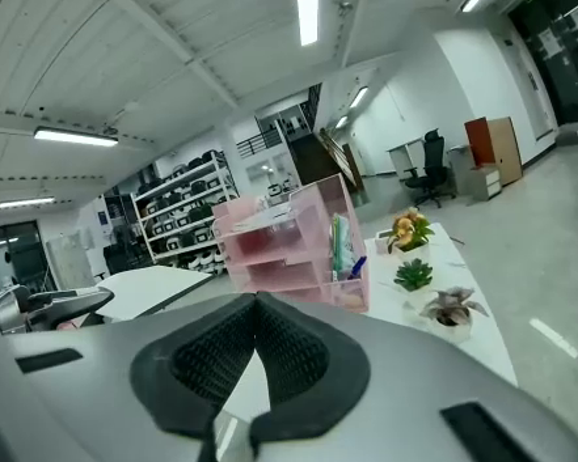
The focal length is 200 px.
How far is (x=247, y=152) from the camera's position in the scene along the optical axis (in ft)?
14.656

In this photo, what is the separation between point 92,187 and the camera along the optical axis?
10.651ft

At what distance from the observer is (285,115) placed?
4243mm

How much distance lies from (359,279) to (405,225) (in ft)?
0.560

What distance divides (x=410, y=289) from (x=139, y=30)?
2.499 m

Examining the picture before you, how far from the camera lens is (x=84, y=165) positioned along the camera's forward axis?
100.71 inches

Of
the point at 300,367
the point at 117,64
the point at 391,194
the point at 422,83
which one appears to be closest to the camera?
the point at 300,367

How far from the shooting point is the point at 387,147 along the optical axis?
4063 millimetres

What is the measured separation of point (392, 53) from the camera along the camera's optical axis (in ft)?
8.504

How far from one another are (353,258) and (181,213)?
3.538 m

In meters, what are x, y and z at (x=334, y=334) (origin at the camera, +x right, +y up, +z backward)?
(0.019, -0.041, -0.077)

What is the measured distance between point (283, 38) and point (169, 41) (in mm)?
1488

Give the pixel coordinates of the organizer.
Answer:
[292,234]

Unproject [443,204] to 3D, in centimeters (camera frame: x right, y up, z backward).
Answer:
(232.3, 30.3, -263.1)

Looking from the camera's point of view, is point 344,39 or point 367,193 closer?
point 344,39

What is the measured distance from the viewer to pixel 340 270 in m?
0.479

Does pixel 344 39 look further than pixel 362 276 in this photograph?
Yes

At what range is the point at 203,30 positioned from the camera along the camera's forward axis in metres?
1.263
